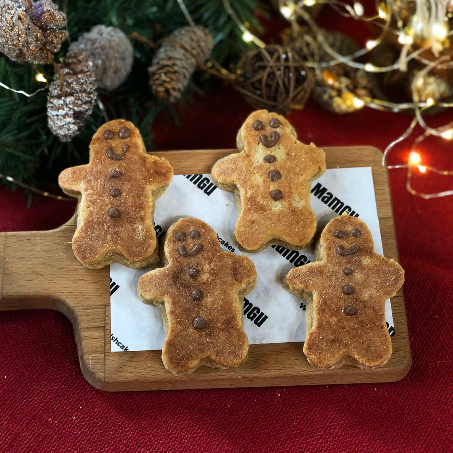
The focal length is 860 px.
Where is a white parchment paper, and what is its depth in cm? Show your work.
Position in the image: (269, 263)
Edge pixels: (112, 312), (374, 203)
Apparent size = √((374 - 112)² + (312 - 203)²) = 284 px
Real size ≈ 18.9 cm
Depth = focal length × real size / apparent size = 860 × 18.9 / 284 = 57.2 cm
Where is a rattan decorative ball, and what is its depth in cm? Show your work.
Position in the image: (274, 79)
Edge pixels: (238, 67), (309, 90)
Apparent size = √((309 - 238)² + (90 - 67)²) = 75 px
Real size ≈ 5.4 cm
Depth = focal length × real size / apparent size = 860 × 5.4 / 75 = 61.9 cm
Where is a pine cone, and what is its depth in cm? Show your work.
Position in the image: (71, 97)
Edge pixels: (61, 140), (81, 52)
Apparent size = √((81 - 61)² + (140 - 52)²) = 90 px
Real size ≈ 5.9 cm
Depth = focal length × real size / apparent size = 860 × 5.9 / 90 = 56.4 cm
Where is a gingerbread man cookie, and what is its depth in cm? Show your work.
Position in the image: (199, 298)
Edge pixels: (190, 218), (208, 365)
Apparent size = √((208 - 190)² + (365 - 218)²) = 148 px
Real size ≈ 9.4 cm
Depth = focal length × real size / apparent size = 860 × 9.4 / 148 = 54.6 cm
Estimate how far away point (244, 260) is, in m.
0.552
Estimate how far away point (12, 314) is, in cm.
59.3
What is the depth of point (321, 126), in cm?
69.1
